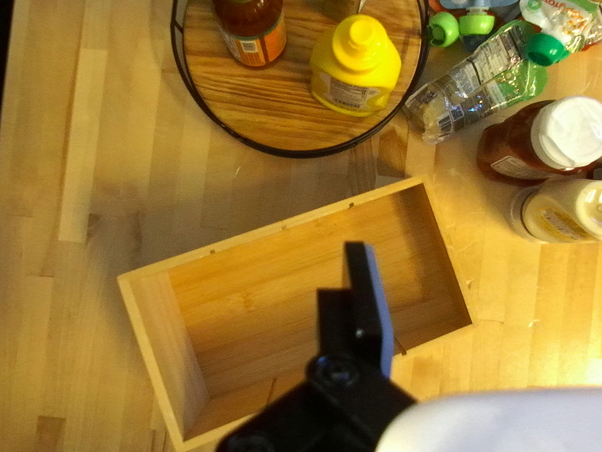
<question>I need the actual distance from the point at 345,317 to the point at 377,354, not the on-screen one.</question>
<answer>Around 17 millimeters.</answer>
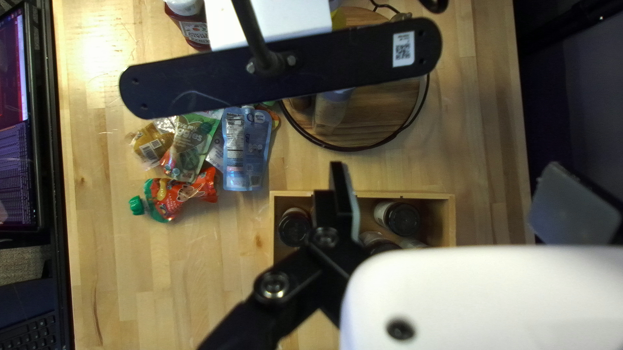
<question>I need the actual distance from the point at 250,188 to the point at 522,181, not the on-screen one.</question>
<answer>Around 451 millimeters.</answer>
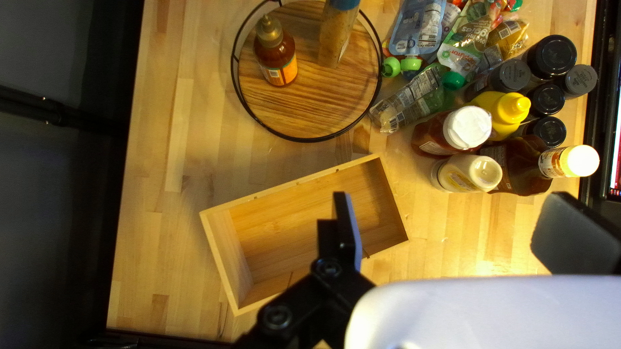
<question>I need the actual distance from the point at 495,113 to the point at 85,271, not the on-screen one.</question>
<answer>Around 818 millimeters.</answer>
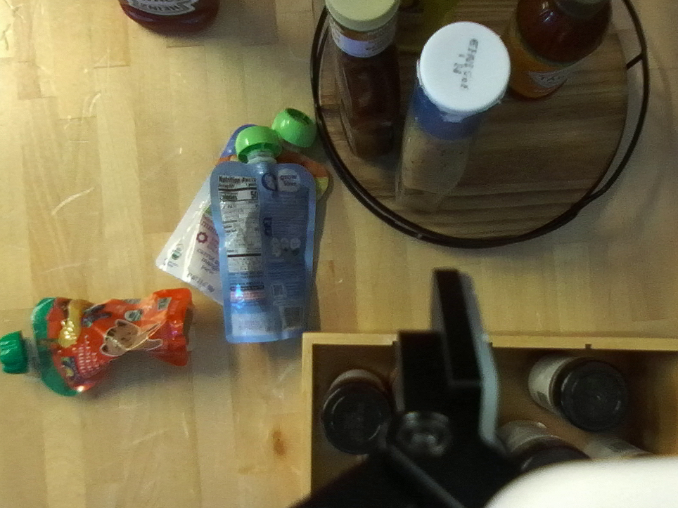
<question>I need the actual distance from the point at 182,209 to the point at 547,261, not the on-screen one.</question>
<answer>Around 280 millimeters.</answer>
